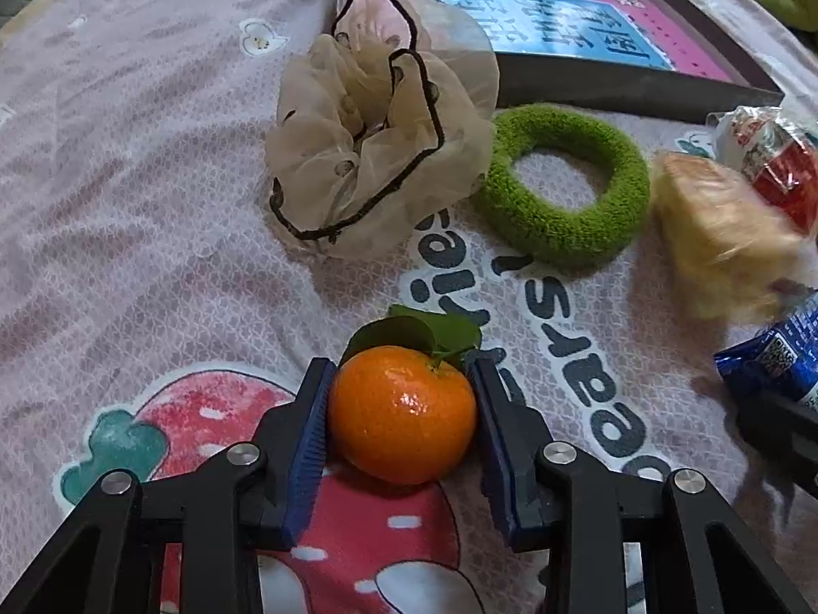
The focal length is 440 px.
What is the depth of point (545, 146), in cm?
18.4
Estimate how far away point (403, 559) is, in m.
0.091
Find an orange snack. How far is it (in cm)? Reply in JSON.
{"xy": [399, 413], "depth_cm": 9.4}
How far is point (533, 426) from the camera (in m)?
0.086
